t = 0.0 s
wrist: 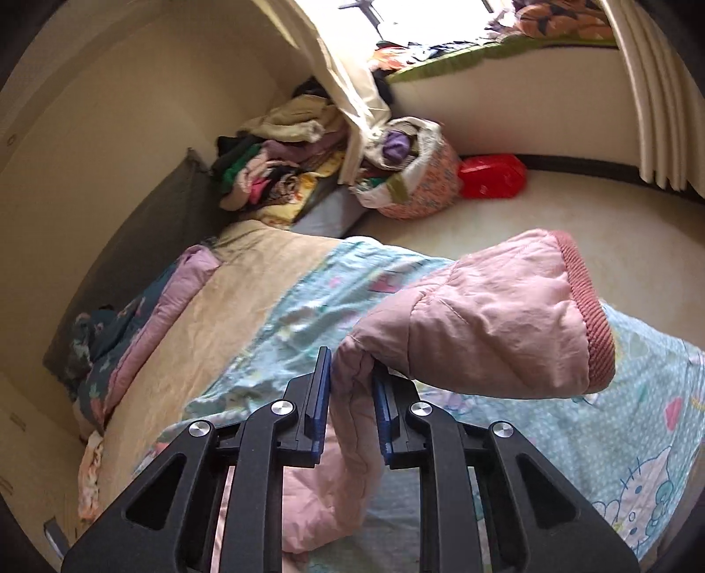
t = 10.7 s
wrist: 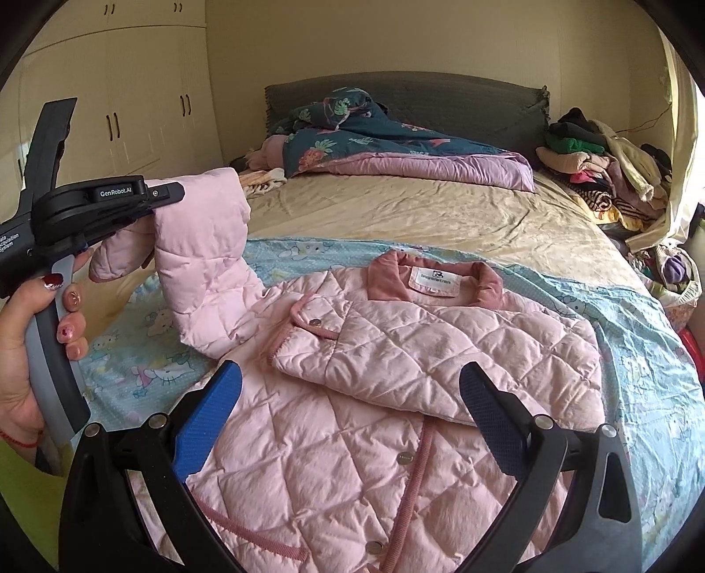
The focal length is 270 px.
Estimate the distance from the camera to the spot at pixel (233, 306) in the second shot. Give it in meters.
~0.36 m
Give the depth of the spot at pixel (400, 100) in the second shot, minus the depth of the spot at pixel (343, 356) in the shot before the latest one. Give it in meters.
1.42 m
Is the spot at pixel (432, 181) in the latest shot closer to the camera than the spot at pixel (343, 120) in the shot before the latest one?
yep
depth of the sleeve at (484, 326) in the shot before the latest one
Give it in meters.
~0.09 m
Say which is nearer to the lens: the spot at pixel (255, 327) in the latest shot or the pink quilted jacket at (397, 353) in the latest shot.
the pink quilted jacket at (397, 353) in the latest shot
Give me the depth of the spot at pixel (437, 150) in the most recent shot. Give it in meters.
~1.09 m
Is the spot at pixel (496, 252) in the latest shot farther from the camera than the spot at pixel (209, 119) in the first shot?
nope
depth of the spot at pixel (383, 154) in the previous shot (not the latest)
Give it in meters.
~1.21 m
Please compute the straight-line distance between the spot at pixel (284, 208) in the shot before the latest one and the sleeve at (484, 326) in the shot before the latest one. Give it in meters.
~1.41 m
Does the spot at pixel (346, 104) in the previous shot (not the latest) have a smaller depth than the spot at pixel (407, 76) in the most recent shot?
yep
